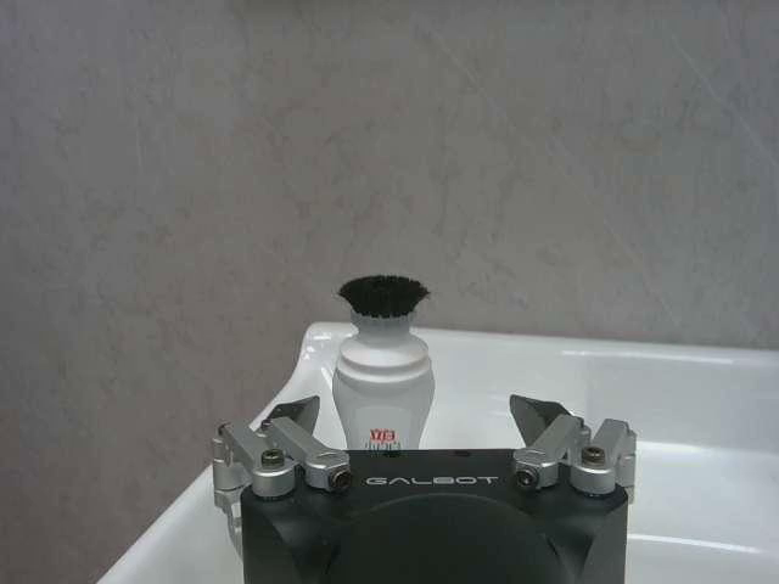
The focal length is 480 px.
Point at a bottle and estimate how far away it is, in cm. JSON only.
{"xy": [382, 377], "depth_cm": 18.0}
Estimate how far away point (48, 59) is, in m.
0.376
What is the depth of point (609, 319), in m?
0.348
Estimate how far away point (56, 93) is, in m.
0.382
